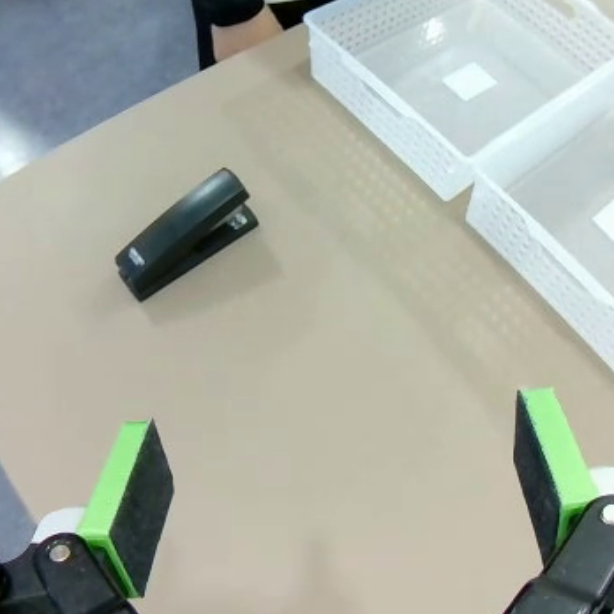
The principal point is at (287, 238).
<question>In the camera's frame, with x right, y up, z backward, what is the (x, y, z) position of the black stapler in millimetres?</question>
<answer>[-60, 17, -478]</answer>
